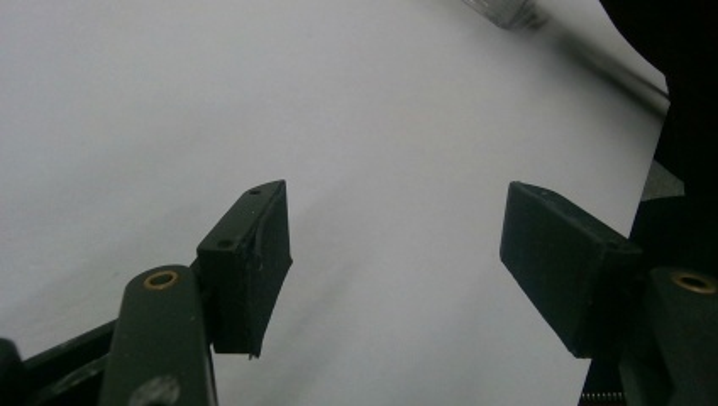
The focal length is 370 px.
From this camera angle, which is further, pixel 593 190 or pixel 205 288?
pixel 593 190

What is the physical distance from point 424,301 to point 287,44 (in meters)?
0.181

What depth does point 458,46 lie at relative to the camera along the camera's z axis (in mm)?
297

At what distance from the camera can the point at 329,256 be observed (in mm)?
172

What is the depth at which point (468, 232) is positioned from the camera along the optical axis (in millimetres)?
204

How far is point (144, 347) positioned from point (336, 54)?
229 millimetres

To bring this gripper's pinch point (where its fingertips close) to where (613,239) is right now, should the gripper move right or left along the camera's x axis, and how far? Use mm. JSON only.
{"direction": "right", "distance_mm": 40}

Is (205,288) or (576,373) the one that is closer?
(205,288)

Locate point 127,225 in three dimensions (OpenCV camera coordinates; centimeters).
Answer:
(-9.6, 0.9, 15.2)

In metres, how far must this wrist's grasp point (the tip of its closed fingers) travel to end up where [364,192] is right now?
0.086

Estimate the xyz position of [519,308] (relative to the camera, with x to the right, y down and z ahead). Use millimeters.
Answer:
(82, 54, 188)

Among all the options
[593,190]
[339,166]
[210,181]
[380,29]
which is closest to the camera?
[210,181]

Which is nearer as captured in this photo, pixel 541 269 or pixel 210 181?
pixel 541 269

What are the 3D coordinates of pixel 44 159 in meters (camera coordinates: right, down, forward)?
(-0.135, -0.019, 0.156)

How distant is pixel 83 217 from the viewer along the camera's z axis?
5.86 inches

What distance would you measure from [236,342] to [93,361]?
24 millimetres

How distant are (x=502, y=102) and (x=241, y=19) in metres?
0.193

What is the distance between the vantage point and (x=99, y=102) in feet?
0.584

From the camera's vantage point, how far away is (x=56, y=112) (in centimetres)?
16.9

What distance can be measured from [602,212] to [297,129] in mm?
208

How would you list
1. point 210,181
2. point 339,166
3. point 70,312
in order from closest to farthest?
point 70,312
point 210,181
point 339,166

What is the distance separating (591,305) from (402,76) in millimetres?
214

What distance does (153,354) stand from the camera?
53mm

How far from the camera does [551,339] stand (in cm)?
18.4

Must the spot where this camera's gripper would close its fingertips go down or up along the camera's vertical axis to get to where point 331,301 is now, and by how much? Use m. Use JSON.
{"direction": "down", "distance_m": 0.041}

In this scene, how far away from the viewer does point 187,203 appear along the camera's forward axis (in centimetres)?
16.5

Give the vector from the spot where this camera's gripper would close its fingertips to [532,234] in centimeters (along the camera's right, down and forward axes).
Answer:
(3.3, 0.6, -2.0)
